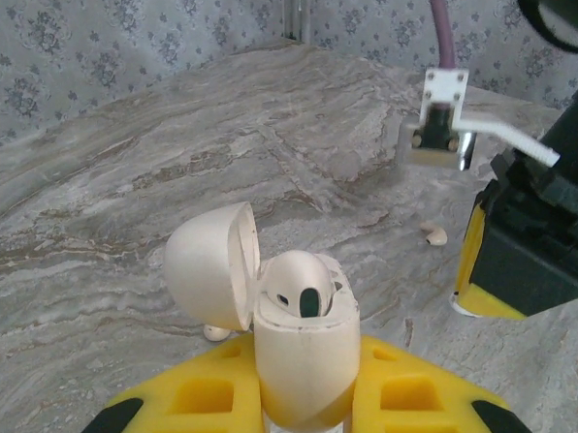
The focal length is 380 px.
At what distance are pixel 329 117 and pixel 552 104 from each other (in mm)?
390

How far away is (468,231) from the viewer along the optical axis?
0.247 meters

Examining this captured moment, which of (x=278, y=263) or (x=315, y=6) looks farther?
(x=315, y=6)

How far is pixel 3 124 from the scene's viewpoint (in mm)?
488

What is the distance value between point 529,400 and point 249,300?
25.3cm

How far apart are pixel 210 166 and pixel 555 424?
0.378m

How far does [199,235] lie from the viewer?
7.1cm

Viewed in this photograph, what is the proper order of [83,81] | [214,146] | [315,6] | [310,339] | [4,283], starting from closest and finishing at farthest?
[310,339], [4,283], [214,146], [83,81], [315,6]

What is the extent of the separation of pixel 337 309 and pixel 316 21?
855 millimetres

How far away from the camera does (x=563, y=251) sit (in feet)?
0.616

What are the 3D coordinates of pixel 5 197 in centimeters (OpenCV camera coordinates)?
(-29.3, -2.0, 39.9)

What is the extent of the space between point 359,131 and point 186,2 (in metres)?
0.371

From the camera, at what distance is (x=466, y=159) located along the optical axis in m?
0.200

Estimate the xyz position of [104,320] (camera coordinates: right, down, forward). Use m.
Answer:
(-0.139, 0.078, 0.288)

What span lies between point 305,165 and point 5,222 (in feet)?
1.000

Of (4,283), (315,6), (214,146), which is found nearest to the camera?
(4,283)

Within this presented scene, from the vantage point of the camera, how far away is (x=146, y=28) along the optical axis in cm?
58.4

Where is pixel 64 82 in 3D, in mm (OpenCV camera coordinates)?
(-306, -183, 525)

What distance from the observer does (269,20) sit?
77.8 centimetres

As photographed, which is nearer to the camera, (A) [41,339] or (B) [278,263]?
(B) [278,263]

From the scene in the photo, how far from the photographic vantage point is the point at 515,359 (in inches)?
10.18

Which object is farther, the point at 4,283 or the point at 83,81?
the point at 83,81

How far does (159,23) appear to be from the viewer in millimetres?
596
